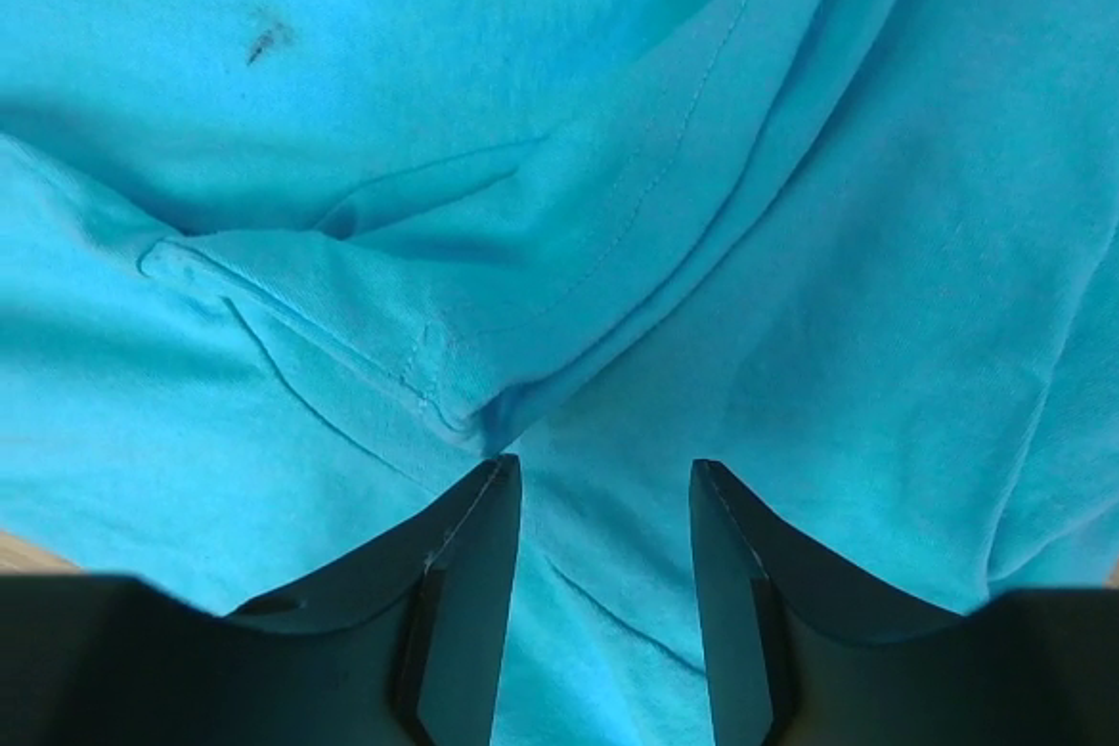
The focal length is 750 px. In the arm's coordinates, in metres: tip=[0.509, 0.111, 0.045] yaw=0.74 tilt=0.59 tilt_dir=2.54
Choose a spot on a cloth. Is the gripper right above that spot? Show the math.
Cloth: at (861, 213)
Going straight down, the gripper lands at: (611, 447)
Gap right in the picture ≈ 0.047 m
Gap up in the picture ≈ 0.051 m
Picture right, in the arm's axes = (cos(yaw), sin(yaw)) = (cos(0.74), sin(0.74)) = (0.738, 0.674)
Picture up, in the arm's axes = (-sin(yaw), cos(yaw)) = (-0.674, 0.738)
Move = gap right * picture right + gap up * picture up = 0.047 * (0.738, 0.674) + 0.051 * (-0.674, 0.738) = (0.000, 0.069) m
New position = tip + move = (0.509, 0.111) + (0.000, 0.069) = (0.509, 0.180) m
Distance to move = sqrt(0.000^2 + 0.069^2) = 0.069 m
Lined up (within 0.02 m)? 0.069 >= 0.02, so no
